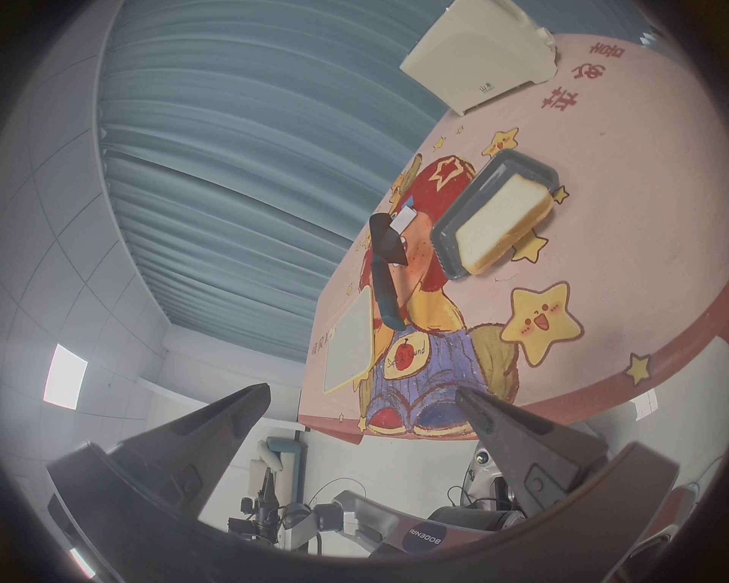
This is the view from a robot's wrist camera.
what depth is the bread at pixel (x=501, y=219) at
Answer: 5.8 inches
what depth is the spot at pixel (x=266, y=274) at
Answer: 62.8 inches
what depth is the spot at pixel (x=529, y=208) at
Answer: 4.7 inches
what depth is the spot at pixel (x=502, y=303) at
Answer: 6.0 inches
what depth is the spot at pixel (x=353, y=251) at
Answer: 26.0 inches
what depth is the spot at pixel (x=407, y=277) at
Answer: 12.3 inches
